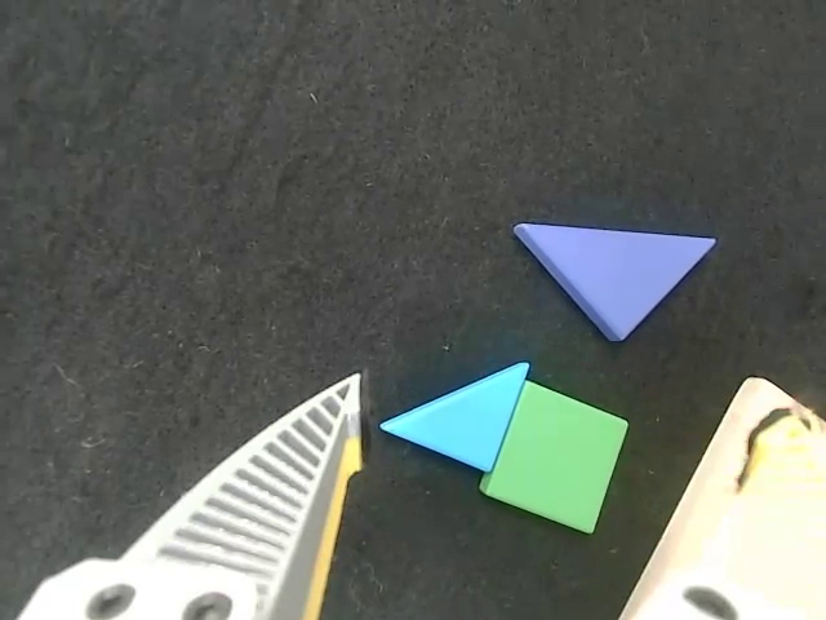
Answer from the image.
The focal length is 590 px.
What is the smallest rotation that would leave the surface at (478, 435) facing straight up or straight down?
0 degrees
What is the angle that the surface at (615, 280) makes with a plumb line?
88 degrees
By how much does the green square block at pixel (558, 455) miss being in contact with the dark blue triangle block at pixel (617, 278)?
2 cm
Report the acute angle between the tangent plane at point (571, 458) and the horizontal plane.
0 degrees
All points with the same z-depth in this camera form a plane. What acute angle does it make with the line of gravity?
79 degrees
